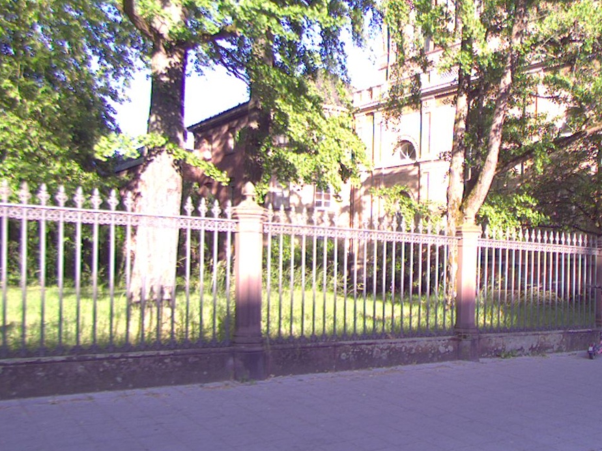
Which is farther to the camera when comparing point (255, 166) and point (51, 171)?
point (51, 171)

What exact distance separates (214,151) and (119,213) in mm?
32659

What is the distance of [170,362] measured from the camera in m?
7.41

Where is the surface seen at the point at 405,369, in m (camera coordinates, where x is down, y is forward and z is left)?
(1.87, 8.55, -1.42)

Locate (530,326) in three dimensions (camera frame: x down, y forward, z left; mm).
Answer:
(1898, 12138, -4505)

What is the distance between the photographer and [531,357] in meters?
9.70

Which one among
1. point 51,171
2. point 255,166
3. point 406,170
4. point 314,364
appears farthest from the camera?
point 406,170

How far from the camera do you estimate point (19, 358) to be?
21.9ft

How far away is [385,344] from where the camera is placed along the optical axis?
8.87m

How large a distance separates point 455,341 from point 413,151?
86.4ft

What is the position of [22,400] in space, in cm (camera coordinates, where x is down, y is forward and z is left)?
(162, 650, 263)

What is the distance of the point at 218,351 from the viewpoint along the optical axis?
766 centimetres

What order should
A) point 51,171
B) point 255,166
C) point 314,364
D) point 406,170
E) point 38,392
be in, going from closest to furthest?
point 38,392
point 314,364
point 255,166
point 51,171
point 406,170

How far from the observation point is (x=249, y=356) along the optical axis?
7732 millimetres

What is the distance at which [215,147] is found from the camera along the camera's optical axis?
39578mm

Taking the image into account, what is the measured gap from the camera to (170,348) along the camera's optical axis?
7416mm

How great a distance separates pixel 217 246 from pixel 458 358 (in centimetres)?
402

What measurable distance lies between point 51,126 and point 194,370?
23466mm

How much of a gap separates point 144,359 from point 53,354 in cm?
90

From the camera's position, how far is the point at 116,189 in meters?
7.27

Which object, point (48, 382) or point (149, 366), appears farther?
point (149, 366)

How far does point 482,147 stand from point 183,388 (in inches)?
419
